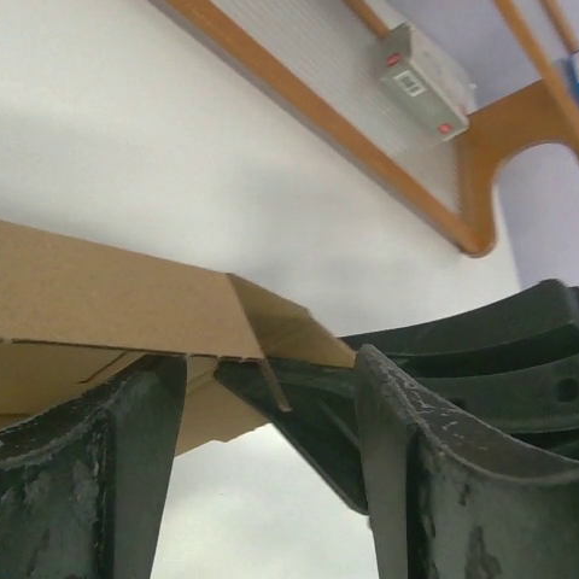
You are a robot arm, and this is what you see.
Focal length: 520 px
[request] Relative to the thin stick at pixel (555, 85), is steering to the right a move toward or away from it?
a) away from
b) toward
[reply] b
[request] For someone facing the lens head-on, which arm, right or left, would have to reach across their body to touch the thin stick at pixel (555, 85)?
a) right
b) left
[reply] a
